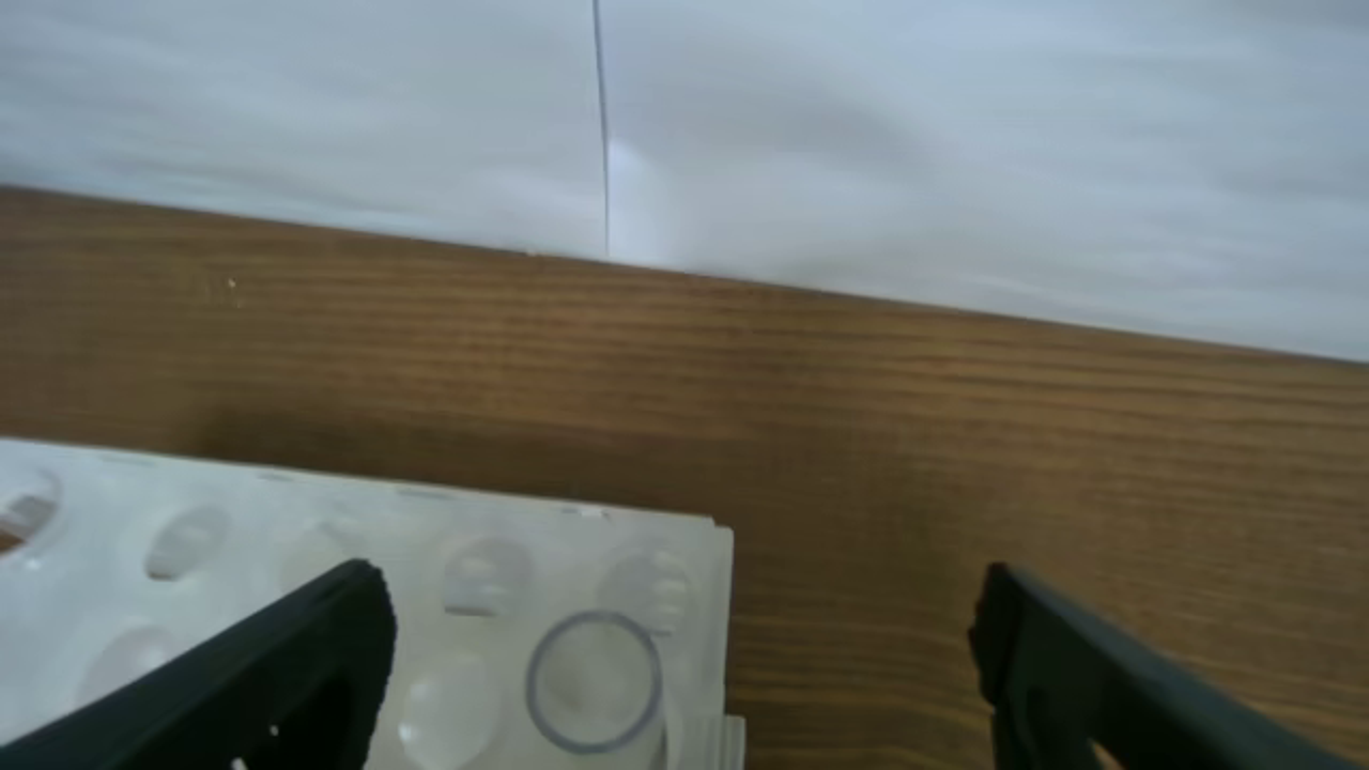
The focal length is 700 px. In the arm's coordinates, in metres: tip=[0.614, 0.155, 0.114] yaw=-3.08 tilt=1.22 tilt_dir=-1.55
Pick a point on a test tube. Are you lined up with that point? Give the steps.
Test tube: pixel (593, 683)
Spot straight below the gripper: (679, 661)
Offset right in the picture ≈ -0.015 m
Offset up in the picture ≈ -0.004 m
Picture right, in the arm's axes = (cos(yaw), sin(yaw)) = (cos(-3.08), sin(-3.08)) = (-0.998, -0.062)
Picture up, in the arm's axes = (-sin(yaw), cos(yaw)) = (0.062, -0.998)
Move = offset right × picture right + offset up × picture up = -0.015 × (-0.998, -0.062) + (-0.004) × (0.062, -0.998) = (0.015, 0.005) m
Goal = tip + move = (0.614, 0.155) + (0.015, 0.005) = (0.629, 0.160) m
Length of the move = √(0.015² + 0.005²) = 0.016 m
Lined up (within 0.02 m)? 0.016 < 0.02, so yes
